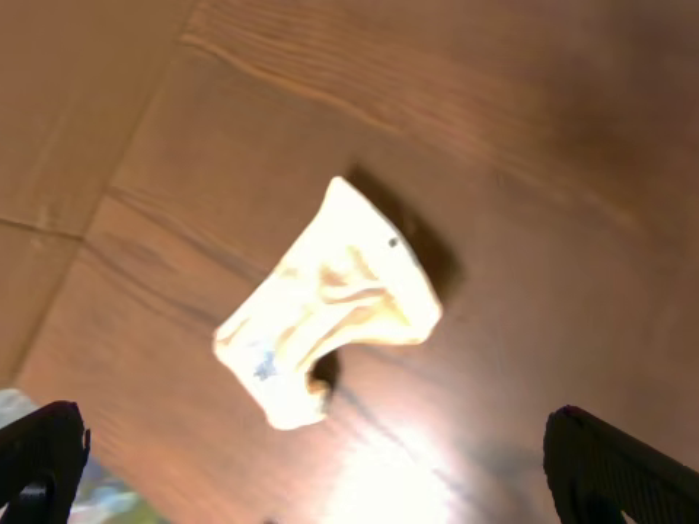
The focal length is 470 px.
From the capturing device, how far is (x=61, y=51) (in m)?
0.423

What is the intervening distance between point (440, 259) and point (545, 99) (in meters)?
0.165

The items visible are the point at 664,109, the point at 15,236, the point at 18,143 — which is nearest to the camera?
the point at 664,109

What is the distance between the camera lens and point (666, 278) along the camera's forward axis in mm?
385

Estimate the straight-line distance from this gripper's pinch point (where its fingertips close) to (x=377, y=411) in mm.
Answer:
350

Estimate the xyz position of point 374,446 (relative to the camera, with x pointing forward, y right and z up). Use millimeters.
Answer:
(426, 22, -165)

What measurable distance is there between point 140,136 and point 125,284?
0.564 feet

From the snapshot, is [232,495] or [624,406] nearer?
[624,406]

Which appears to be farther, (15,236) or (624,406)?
(15,236)

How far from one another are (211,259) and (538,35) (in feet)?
1.224

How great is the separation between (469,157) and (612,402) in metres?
0.231

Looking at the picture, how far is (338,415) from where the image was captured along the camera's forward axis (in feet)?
1.434

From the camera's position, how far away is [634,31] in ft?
1.347

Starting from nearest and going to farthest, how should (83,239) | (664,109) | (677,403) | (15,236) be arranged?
(677,403)
(664,109)
(15,236)
(83,239)

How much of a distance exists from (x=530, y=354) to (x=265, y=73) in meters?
0.377

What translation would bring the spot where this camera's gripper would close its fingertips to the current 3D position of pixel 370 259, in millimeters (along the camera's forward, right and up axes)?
(325, 26, 36)

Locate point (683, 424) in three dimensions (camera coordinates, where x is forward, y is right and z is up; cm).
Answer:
(37.2, 25.0, -12.2)

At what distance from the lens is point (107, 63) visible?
1.519 ft

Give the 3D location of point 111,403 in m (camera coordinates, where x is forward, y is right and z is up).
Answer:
(0.499, -0.262, -0.156)

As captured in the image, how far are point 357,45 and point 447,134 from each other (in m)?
0.132

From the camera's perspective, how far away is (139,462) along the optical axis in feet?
1.585

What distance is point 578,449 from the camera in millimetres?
85

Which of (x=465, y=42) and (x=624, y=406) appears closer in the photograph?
(x=624, y=406)

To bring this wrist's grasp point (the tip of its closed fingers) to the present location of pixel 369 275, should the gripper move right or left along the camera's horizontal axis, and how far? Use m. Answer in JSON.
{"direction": "right", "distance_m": 0.024}

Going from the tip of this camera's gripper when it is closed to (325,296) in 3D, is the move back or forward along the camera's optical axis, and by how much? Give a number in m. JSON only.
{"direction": "forward", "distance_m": 0.318}

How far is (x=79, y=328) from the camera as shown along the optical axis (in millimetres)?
521

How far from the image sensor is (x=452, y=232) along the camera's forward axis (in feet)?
1.409
